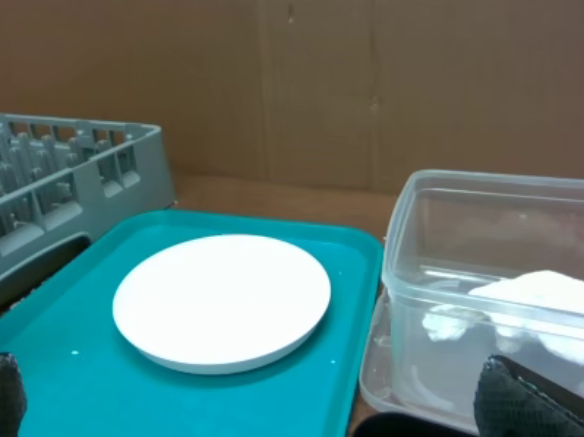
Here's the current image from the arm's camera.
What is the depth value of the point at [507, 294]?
14.5 inches
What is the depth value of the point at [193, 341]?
14.7 inches
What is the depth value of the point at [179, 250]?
18.7 inches
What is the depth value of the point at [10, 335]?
15.3 inches
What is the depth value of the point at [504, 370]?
3.6 inches
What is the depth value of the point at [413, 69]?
22.1 inches
